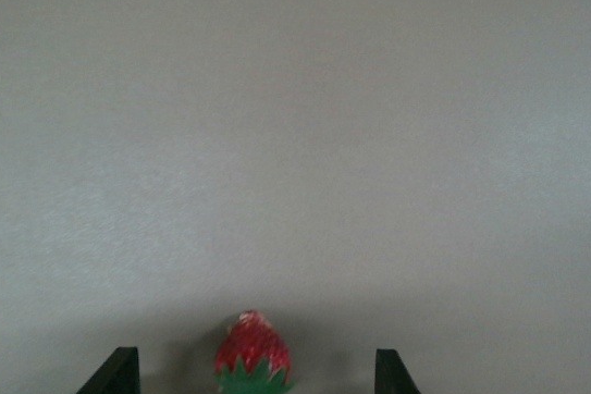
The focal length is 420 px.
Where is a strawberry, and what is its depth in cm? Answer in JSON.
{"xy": [253, 359], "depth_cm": 16.4}
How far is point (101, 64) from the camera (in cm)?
19.3
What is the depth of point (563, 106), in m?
0.246
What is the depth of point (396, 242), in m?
0.209
